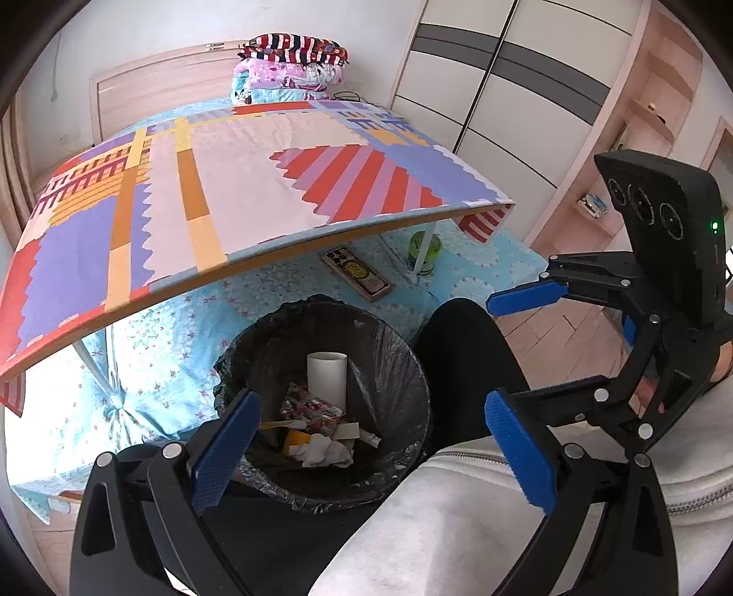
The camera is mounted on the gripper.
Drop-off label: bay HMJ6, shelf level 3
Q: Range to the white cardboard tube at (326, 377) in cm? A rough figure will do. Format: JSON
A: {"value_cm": 39}
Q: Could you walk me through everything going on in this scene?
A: Someone in pale clothing with a zip is in a bedroom, with black gripper jaws with blue pads in the foreground and a black-lined bin of rubbish between them. A low folding table with a colourful patterned top stands on a bed with a light blue floral cover, and folded bedding is piled up behind it. A wardrobe with pale doors and grey stripes and some pink shelves are on the right.
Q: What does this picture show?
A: It shows a bedroom seen from a gripper's camera, with a bin lined with a black bag in front of a bed that has a colourful folding table on it.
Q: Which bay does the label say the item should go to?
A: It should go to bay HMJ6.
